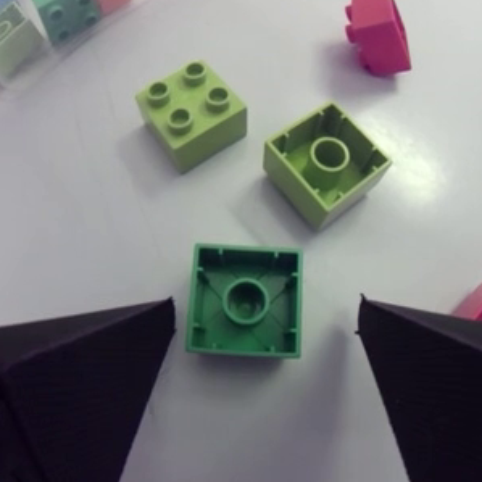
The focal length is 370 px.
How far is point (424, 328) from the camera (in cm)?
6.9
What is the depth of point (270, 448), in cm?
10.3
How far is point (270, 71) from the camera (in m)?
0.159
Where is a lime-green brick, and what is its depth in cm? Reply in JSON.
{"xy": [10, 39], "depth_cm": 13.0}
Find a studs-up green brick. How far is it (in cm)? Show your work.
Location: (192, 110)
Edges: (155, 136), (231, 90)
Span in pixels = √((231 − 155)² + (136 − 90)²) = 89 px
True span ≈ 3.2 cm
Distance = focal length × true span / span in pixels = 370 × 3.2 / 89 = 13.3 cm
